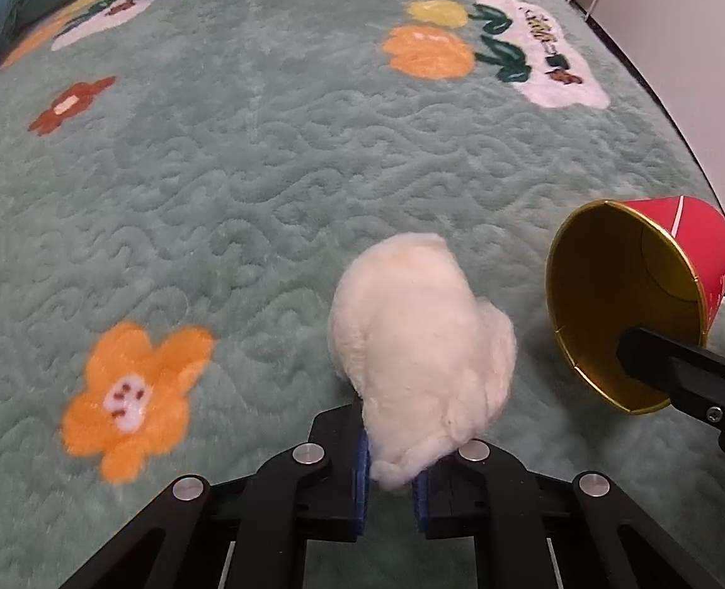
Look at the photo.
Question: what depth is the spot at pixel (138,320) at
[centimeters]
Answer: around 15.6 cm

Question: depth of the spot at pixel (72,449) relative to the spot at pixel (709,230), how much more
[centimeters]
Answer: around 3.5 cm

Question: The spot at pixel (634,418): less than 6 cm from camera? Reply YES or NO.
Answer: NO

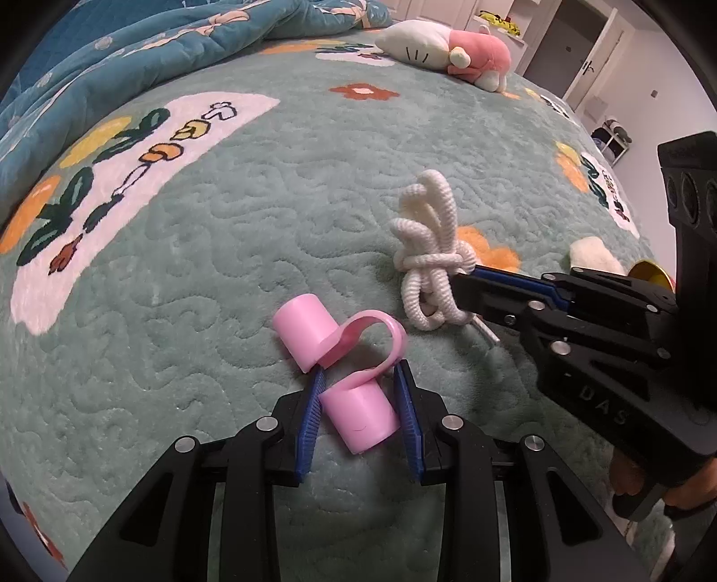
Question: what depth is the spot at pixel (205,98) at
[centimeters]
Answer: around 22.0 cm

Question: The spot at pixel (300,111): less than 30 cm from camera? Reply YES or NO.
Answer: YES

